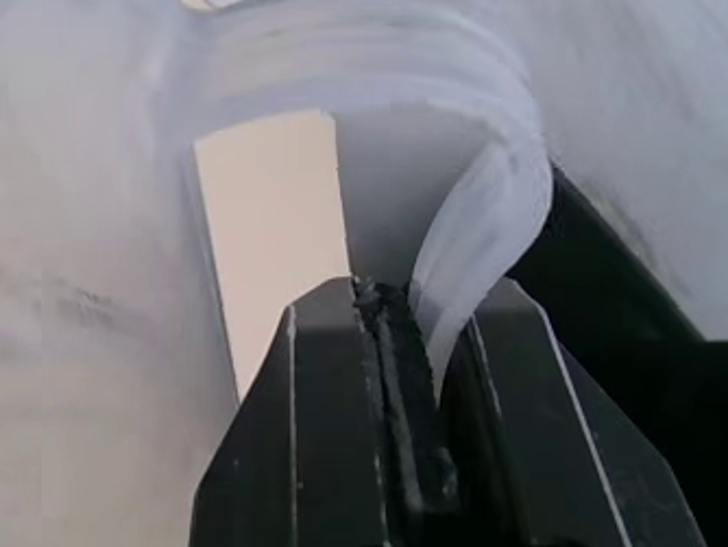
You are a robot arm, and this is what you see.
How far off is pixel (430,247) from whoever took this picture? 7.6 cm
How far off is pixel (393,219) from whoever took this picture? 8.4 cm
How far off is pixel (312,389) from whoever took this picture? 6.5 cm
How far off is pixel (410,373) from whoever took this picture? 6.9 cm
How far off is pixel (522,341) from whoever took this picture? 6.9 cm
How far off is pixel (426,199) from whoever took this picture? 8.2 cm
